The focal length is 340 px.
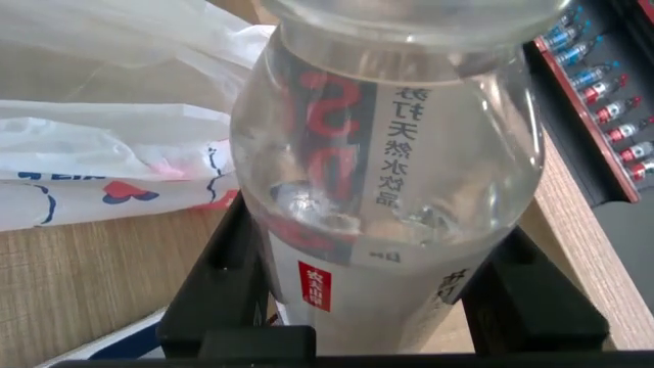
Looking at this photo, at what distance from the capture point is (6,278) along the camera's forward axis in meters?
0.16

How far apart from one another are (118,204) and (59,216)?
2.8cm

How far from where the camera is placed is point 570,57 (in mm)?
873

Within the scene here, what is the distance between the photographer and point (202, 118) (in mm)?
216

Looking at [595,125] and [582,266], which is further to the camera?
[595,125]

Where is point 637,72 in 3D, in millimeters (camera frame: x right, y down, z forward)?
(781, -278, 837)

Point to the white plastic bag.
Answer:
(112, 133)

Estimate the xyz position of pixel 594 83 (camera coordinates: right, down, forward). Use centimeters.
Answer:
(69.2, -25.7, 85.9)

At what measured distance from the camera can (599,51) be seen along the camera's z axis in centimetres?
85.6

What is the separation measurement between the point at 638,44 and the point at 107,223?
3.855 feet

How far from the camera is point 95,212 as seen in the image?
19.1 cm

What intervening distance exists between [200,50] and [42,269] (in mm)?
191

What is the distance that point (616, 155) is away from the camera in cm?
85.5

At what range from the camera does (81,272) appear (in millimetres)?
190

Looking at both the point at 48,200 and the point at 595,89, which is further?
the point at 595,89

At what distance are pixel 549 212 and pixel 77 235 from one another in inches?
11.18

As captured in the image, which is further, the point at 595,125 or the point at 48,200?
the point at 595,125

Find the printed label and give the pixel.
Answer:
(352, 153)

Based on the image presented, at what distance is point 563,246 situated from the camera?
19.6cm
